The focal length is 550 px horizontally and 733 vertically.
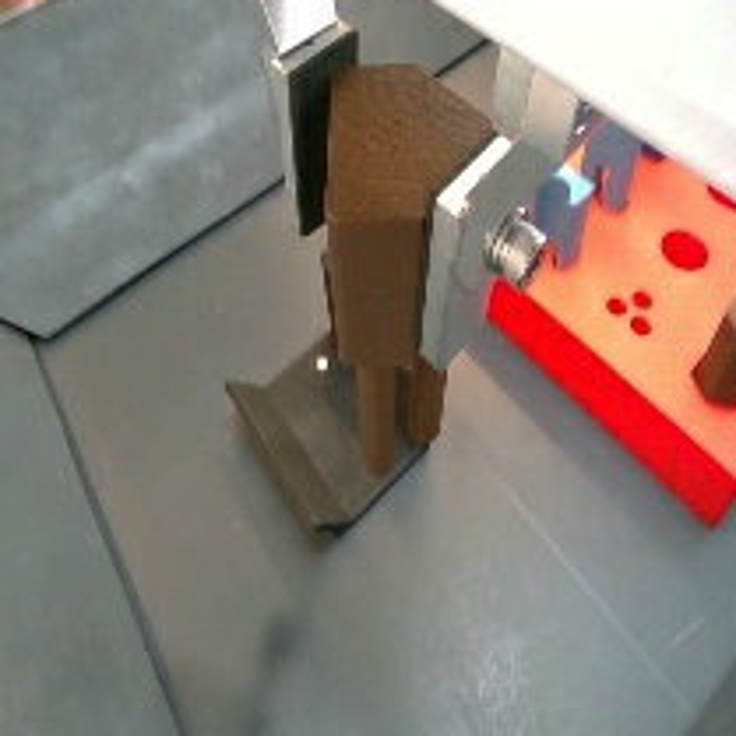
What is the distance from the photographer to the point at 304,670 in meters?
0.356

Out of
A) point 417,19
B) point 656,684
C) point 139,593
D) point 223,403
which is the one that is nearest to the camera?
point 656,684

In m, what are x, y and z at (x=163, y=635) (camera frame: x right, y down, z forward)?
(-0.141, 0.138, 0.373)

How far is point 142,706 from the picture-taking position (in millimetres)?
331

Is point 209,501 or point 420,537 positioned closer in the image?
point 420,537

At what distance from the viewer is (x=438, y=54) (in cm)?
65.2

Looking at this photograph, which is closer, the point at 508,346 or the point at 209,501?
the point at 209,501

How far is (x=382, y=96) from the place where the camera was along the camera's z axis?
0.132m

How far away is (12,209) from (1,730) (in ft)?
1.172

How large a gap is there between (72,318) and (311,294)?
0.228m

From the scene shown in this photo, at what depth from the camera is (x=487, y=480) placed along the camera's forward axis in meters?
0.409

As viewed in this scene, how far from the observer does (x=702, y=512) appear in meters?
0.378

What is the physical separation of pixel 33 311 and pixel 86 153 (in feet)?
0.404

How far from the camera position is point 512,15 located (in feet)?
0.245

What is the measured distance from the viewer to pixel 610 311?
0.424m

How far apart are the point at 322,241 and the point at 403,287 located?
43.2cm

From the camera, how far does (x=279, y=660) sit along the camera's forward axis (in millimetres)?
360

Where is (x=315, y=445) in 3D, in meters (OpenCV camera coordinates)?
(-0.041, 0.045, 0.426)

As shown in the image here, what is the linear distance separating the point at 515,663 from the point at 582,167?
30.4 cm

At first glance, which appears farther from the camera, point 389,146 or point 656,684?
point 656,684

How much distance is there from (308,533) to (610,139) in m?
0.325

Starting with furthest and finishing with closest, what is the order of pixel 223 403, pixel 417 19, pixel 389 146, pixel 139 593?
pixel 417 19 > pixel 223 403 > pixel 139 593 > pixel 389 146

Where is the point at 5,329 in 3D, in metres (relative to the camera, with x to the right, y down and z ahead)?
(-0.330, -0.027, 0.489)
